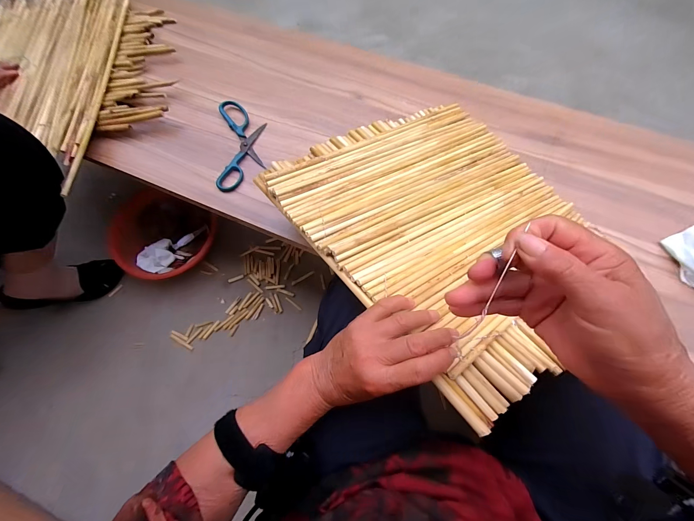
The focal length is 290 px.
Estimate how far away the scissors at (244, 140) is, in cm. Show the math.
Opposite edges: (233, 100), (229, 192)
Physical size parallel to the image plane ≈ 18.5 cm
Size in the image = sqrt((233 - 229)^2 + (192 - 100)^2) = 92 px
Distance = focal length * physical size / size in the image = 290 * 18.5 / 92 = 58.3 cm
